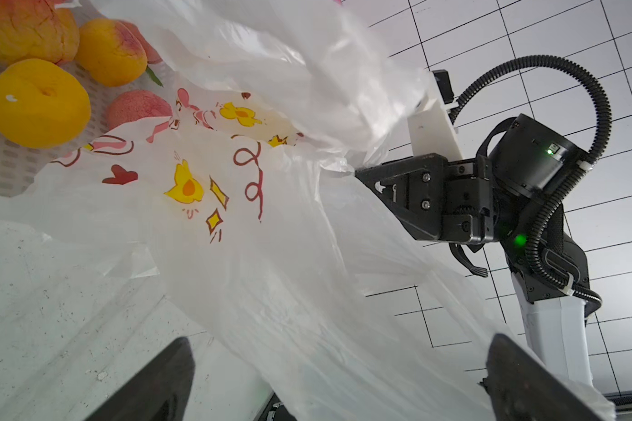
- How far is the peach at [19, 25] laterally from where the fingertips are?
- I'd say 10.6 inches to the left.
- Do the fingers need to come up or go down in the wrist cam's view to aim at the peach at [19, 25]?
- Nudge it up.
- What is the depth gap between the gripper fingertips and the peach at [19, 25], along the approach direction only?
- 9.1 inches in the pointing direction.
